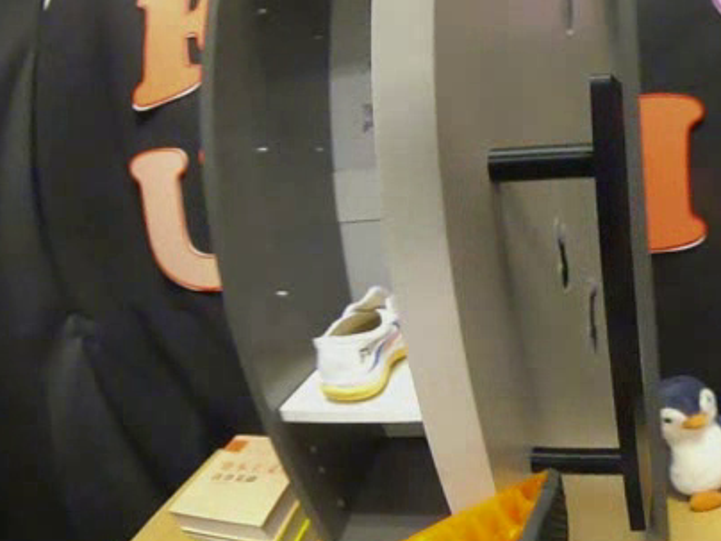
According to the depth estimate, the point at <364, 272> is 78.1 cm from the camera.
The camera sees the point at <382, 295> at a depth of 61.8 cm.
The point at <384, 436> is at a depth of 81.4 cm.
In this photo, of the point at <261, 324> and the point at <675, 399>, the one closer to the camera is the point at <261, 324>.
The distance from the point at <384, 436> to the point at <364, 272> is 26.4 cm.
